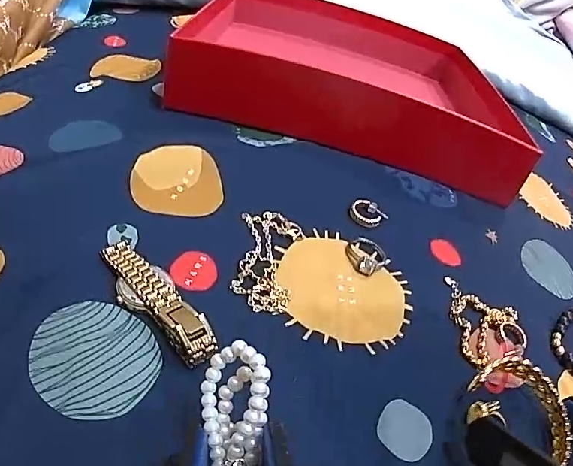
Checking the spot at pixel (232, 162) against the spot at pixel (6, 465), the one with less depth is the spot at pixel (6, 465).
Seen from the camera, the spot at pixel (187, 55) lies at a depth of 9.9 inches.
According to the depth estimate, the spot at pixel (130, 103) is 10.9 inches from the camera.
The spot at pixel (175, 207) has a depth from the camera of 8.4 inches.
